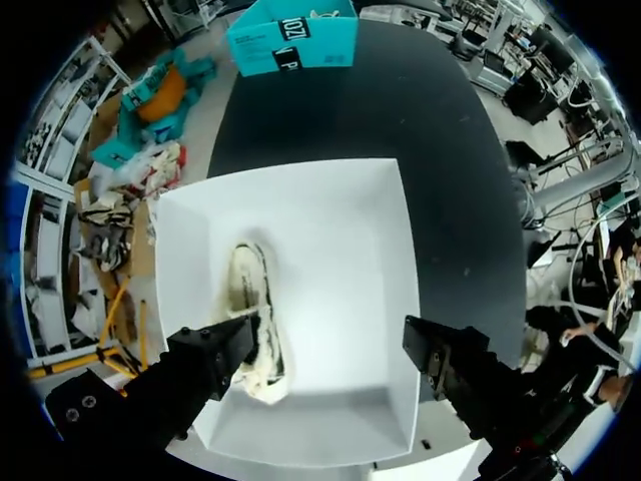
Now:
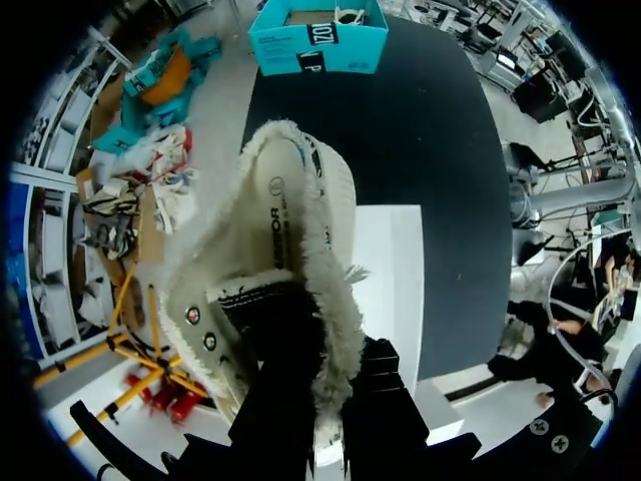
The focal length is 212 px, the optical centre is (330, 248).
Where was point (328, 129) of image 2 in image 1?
[302, 118]
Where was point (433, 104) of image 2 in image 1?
[415, 90]
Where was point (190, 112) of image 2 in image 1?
[185, 130]
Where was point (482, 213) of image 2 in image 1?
[483, 198]
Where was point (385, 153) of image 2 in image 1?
[364, 137]
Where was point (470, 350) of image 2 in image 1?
hidden
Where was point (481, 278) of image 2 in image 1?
[490, 272]
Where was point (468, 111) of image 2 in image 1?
[454, 97]
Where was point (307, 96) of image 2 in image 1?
[283, 90]
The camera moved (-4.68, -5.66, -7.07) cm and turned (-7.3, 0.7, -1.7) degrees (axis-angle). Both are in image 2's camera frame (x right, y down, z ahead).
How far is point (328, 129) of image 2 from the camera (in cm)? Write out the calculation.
In image 1: (302, 118)
Lens distortion: too large to triangulate
Depth by eye ~ 39.9 cm
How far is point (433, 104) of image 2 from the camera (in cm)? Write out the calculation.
In image 1: (415, 90)
Lens distortion: too large to triangulate
Depth by eye ~ 40.0 cm
